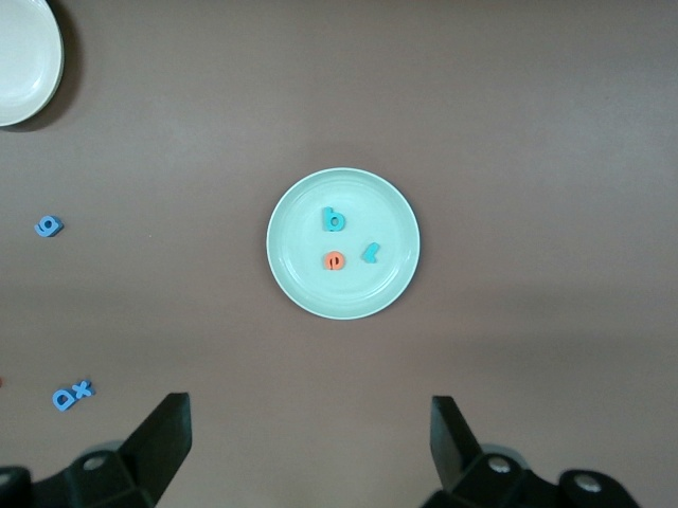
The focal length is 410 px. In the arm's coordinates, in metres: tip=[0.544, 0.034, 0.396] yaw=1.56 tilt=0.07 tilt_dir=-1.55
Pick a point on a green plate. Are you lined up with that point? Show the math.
Green plate: pixel (344, 301)
Spot straight below the gripper: (350, 265)
Gap right in the image ≈ -0.008 m
Gap up in the image ≈ -0.048 m
Image right, in the arm's axes = (cos(yaw), sin(yaw)) = (cos(1.56), sin(1.56)) = (0.011, 1.000)
Image up, in the arm's axes = (-sin(yaw), cos(yaw)) = (-1.000, 0.011)
Move = gap right * image right + gap up * image up = -0.008 * (0.011, 1.000) + (-0.048) * (-1.000, 0.011) = (0.048, -0.009) m
Goal = tip + move = (0.544, 0.034) + (0.048, -0.009) = (0.592, 0.025) m
Length of the move = sqrt(0.048^2 + (-0.009)^2) = 0.049 m
Lined up (within 0.02 m)? 0.049 >= 0.02, so no
